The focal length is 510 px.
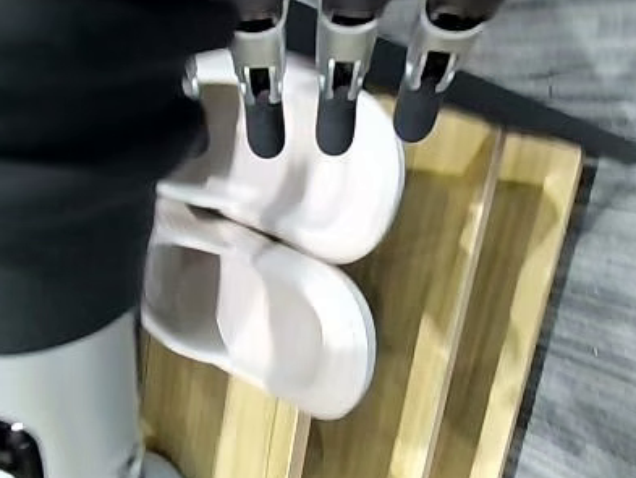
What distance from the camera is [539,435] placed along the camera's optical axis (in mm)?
701

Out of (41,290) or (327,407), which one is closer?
(41,290)

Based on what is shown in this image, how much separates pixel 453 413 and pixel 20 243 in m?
0.664

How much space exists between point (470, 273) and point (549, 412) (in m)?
0.344

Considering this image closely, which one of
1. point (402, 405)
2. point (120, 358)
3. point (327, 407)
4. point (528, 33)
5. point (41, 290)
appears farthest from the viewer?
point (528, 33)

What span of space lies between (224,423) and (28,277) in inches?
14.66

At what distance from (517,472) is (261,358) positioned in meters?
0.534

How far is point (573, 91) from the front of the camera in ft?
2.207

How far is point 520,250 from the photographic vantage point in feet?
2.006

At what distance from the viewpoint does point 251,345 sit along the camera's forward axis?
1.125 ft

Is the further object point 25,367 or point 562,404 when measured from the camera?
point 562,404

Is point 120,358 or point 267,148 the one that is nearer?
point 120,358

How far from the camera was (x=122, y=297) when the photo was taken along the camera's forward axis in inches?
3.28

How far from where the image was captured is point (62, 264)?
0.229ft

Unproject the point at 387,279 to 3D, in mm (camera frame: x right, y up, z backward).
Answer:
(65, -39, -499)

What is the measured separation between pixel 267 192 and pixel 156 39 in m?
0.272

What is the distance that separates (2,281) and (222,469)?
1.282 feet

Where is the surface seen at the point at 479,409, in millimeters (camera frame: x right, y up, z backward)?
(190, -204, -641)

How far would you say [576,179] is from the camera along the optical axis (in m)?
0.586

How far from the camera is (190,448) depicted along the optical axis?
1.451 ft

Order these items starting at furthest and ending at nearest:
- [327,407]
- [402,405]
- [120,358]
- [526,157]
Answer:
[526,157]
[402,405]
[327,407]
[120,358]

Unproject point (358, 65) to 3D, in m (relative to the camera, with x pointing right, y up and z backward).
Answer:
(0.010, 0.046, -0.140)

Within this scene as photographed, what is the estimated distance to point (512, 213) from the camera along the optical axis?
61.3 cm
